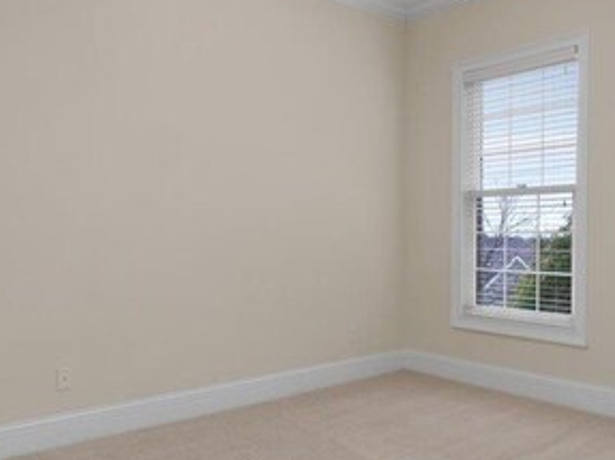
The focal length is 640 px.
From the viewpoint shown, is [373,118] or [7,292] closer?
[7,292]

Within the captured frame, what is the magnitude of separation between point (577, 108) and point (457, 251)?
4.44 ft

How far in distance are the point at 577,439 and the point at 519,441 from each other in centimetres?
32

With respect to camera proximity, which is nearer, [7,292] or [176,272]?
[7,292]

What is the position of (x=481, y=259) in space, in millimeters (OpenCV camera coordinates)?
(1319, 226, 4726)

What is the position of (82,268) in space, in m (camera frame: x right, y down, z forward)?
(-1.19, 0.21, 3.50)

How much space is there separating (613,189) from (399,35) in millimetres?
2214

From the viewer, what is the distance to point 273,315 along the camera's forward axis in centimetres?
435

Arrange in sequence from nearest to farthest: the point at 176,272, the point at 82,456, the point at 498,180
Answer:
the point at 82,456, the point at 176,272, the point at 498,180

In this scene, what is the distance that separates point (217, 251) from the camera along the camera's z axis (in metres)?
4.06

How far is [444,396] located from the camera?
14.0ft

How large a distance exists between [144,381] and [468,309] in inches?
93.7

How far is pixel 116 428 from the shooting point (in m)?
3.60

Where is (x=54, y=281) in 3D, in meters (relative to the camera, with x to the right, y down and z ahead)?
(-1.30, 0.27, 3.41)

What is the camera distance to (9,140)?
327 centimetres

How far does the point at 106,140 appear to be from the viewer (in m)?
3.58

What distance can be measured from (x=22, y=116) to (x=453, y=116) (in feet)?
9.69

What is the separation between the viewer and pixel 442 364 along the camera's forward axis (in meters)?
4.82

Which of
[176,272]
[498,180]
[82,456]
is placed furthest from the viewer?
[498,180]

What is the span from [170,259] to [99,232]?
0.46 metres

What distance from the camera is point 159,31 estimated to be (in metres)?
3.80

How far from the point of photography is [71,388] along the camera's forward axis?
3.47 meters

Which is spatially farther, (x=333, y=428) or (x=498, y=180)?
(x=498, y=180)
